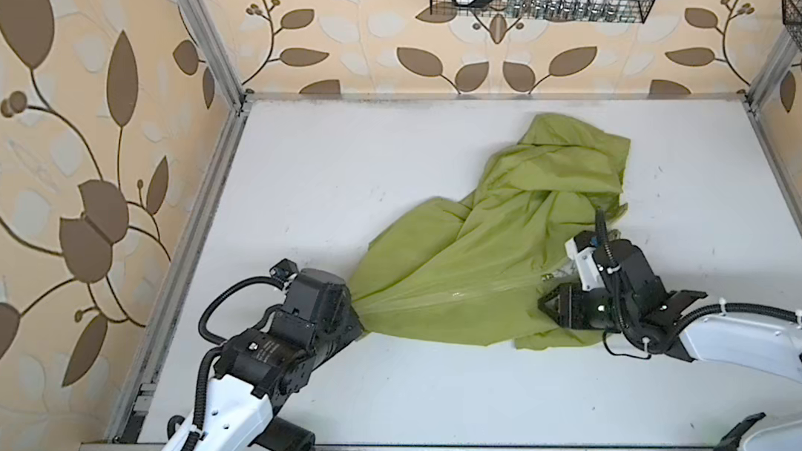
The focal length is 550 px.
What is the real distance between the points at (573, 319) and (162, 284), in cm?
73.8
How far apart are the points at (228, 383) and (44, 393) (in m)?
0.373
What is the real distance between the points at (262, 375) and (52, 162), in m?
0.444
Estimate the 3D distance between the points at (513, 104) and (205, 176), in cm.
68.2
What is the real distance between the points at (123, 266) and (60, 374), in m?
0.179
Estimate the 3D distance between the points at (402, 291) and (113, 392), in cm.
49.1
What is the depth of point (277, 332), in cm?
62.3
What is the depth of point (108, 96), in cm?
84.0
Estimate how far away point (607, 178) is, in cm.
102.6
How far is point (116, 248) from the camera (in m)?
0.861
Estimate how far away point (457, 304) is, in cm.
88.2
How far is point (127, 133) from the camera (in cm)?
88.5
